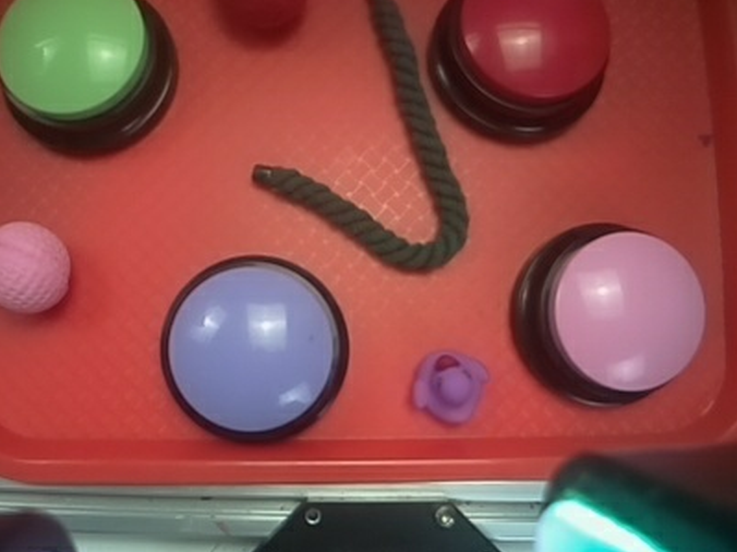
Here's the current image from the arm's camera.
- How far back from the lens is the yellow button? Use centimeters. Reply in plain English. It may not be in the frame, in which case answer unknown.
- unknown
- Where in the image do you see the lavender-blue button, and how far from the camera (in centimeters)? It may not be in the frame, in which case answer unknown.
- (255, 348), 25.5 cm
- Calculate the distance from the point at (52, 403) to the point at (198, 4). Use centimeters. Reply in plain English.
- Somewhere around 21.7 cm.
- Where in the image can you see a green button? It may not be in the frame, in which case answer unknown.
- (82, 56)
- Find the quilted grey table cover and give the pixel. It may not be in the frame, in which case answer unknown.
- unknown
